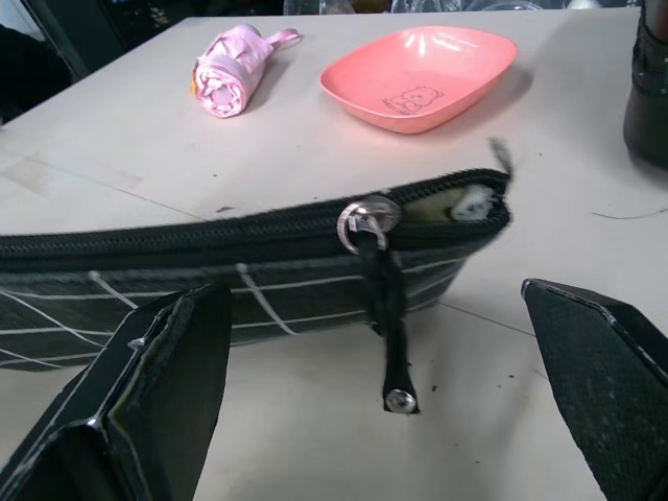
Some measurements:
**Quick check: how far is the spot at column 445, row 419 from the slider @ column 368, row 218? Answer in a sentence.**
The actual distance between the spot at column 445, row 419 and the slider @ column 368, row 218 is close to 12.1 centimeters.

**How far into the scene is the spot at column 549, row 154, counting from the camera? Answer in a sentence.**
The distance from the camera to the spot at column 549, row 154 is 27.2 centimeters.

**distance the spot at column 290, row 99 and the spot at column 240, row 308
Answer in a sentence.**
A string stretched from the spot at column 290, row 99 to the spot at column 240, row 308 would measure 33.8 centimeters.

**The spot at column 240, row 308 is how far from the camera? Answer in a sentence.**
The spot at column 240, row 308 has a depth from the camera of 11.5 centimeters.

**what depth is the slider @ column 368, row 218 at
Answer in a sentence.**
The estimated depth of the slider @ column 368, row 218 from the camera is 9.1 centimeters.

